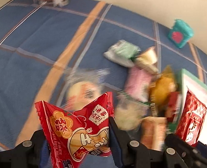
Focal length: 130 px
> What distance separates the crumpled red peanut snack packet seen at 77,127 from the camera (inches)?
around 3.6 in
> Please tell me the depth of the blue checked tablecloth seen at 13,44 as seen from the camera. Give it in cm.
around 26.0 cm
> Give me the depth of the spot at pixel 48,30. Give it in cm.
around 30.4 cm
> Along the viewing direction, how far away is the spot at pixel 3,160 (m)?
around 0.050 m
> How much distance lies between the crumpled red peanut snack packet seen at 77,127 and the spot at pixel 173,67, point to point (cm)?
around 35.4 cm
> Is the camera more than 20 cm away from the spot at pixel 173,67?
yes
